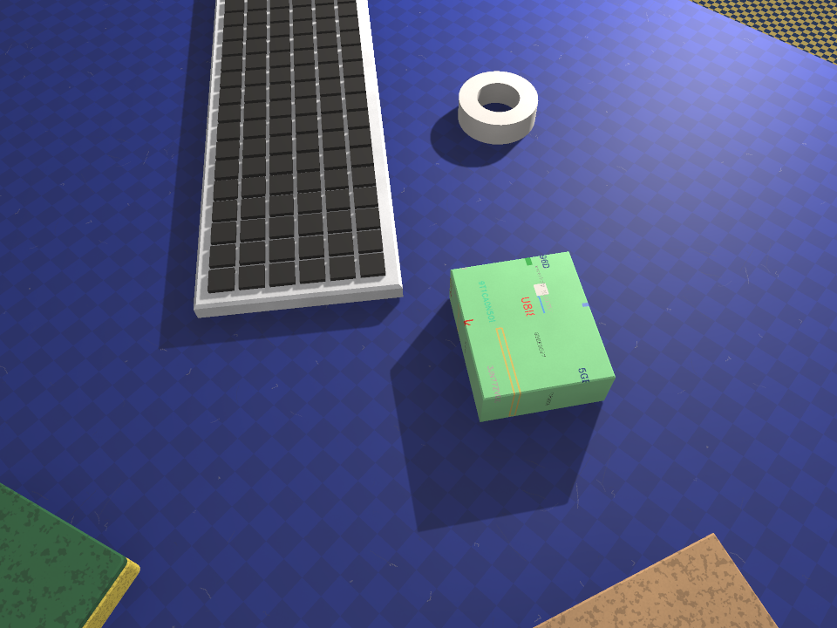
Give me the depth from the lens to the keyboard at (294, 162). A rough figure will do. about 0.49 m
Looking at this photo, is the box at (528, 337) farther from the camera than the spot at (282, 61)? nope
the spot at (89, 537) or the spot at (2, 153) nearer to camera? the spot at (89, 537)
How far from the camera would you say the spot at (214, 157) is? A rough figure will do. about 0.49 m
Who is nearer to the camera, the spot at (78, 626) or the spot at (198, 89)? the spot at (78, 626)
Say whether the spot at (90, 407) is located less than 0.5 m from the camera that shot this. yep
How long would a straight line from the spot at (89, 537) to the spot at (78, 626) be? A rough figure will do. about 0.04 m
